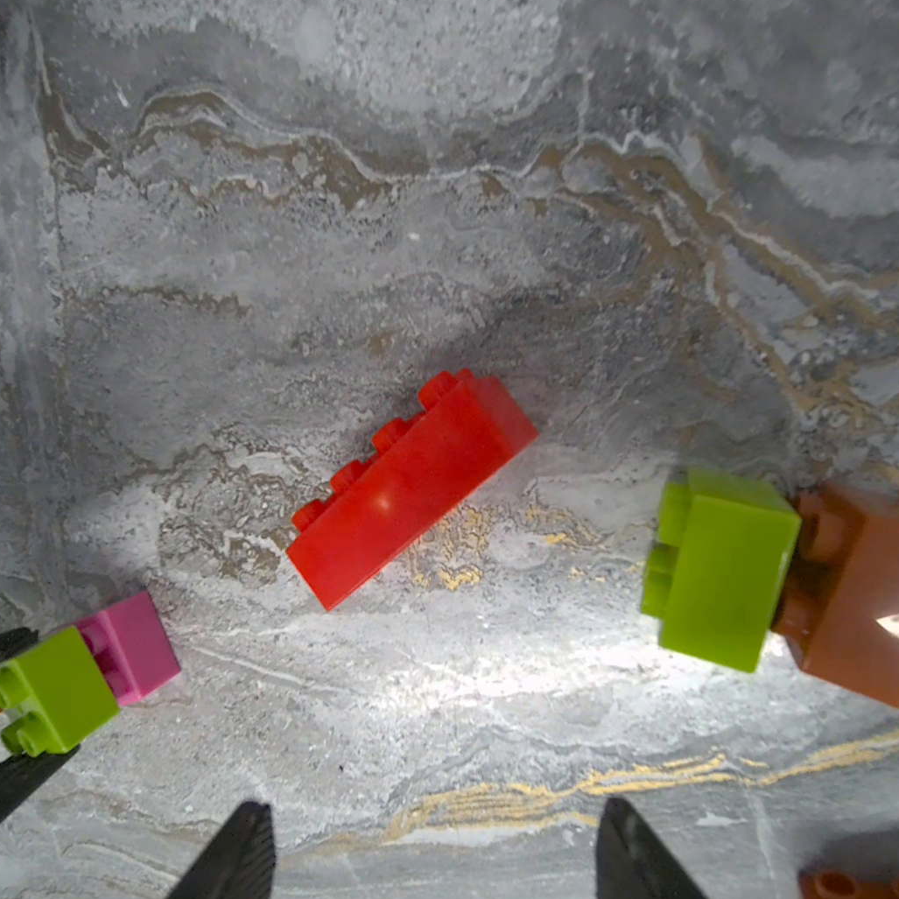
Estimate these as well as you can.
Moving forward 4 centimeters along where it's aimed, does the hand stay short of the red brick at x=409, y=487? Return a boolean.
true
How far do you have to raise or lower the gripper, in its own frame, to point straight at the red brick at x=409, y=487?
3.0 centimeters up
